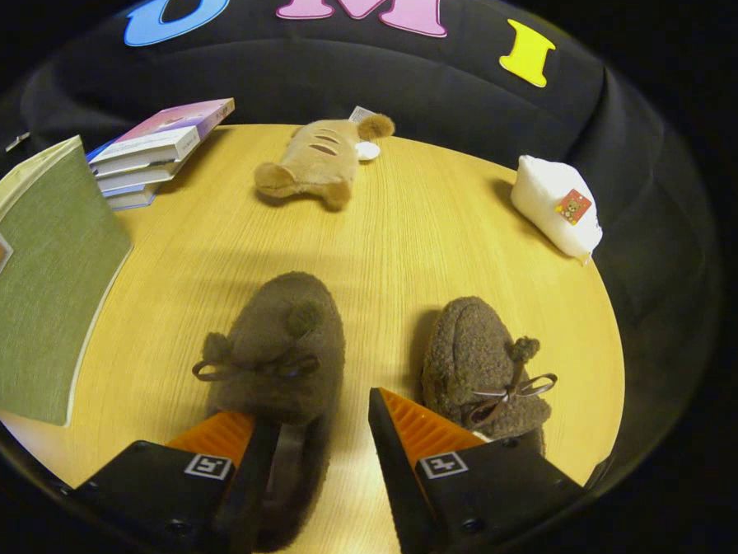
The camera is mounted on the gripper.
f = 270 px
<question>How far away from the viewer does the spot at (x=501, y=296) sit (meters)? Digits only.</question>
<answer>0.292</answer>
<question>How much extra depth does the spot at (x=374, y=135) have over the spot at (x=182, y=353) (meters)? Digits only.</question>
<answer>0.182</answer>
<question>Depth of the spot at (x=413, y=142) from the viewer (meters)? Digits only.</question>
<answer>0.509</answer>
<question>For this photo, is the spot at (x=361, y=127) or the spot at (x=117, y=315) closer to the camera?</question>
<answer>spot at (x=117, y=315)</answer>
